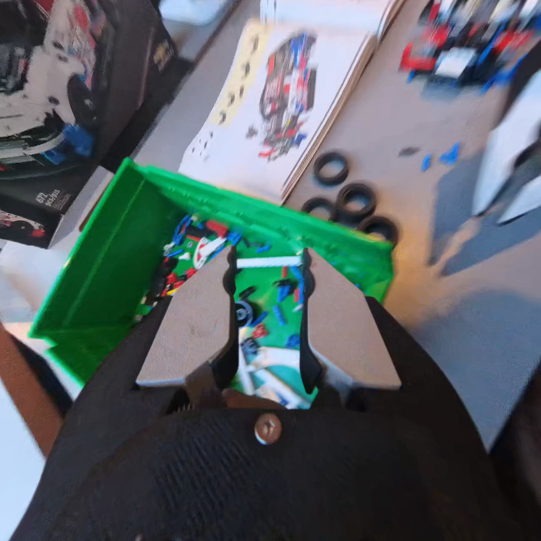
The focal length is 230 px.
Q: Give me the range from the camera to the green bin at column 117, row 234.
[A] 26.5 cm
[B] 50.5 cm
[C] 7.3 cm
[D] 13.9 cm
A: [A] 26.5 cm
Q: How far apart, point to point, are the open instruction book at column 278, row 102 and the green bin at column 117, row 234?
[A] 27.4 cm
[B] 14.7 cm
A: [A] 27.4 cm
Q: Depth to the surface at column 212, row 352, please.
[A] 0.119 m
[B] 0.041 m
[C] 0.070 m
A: [C] 0.070 m
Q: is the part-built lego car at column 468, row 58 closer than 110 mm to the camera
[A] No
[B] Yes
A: [A] No
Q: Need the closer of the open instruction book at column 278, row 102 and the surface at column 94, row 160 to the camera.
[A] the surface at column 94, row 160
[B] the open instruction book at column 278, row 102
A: [B] the open instruction book at column 278, row 102
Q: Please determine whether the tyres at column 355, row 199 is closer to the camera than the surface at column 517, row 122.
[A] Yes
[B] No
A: [B] No
